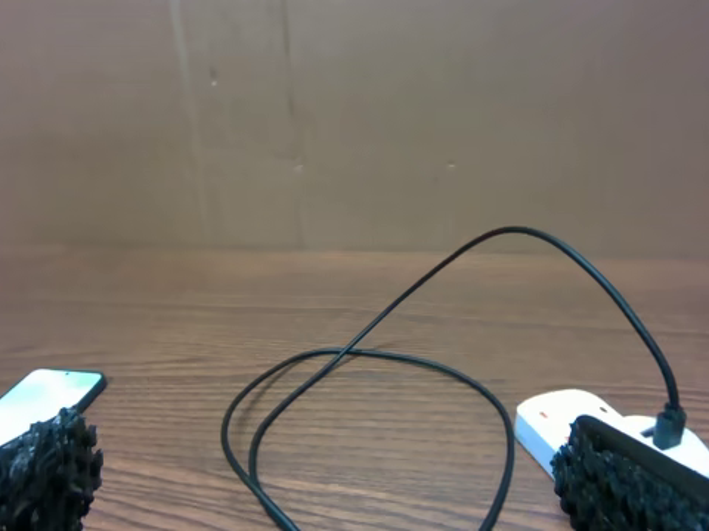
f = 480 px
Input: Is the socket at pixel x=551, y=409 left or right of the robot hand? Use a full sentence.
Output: For alignment with the socket at pixel x=551, y=409, the direction of travel is right.
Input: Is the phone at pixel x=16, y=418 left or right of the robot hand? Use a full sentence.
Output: For alignment with the phone at pixel x=16, y=418, the direction of travel is left.
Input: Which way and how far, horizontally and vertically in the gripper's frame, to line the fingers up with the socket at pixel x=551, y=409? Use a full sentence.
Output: The sideways and vertical offset from the gripper's axis to the socket at pixel x=551, y=409 is 14.5 cm right and 15.2 cm down.
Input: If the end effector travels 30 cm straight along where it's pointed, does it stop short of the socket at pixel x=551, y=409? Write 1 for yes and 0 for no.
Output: 0
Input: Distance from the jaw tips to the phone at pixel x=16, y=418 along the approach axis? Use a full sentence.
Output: To be level with the phone at pixel x=16, y=418, the gripper must still advance 21.5 cm.
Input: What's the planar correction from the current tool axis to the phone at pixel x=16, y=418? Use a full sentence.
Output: The sideways and vertical offset from the gripper's axis to the phone at pixel x=16, y=418 is 25.1 cm left and 19.4 cm down.
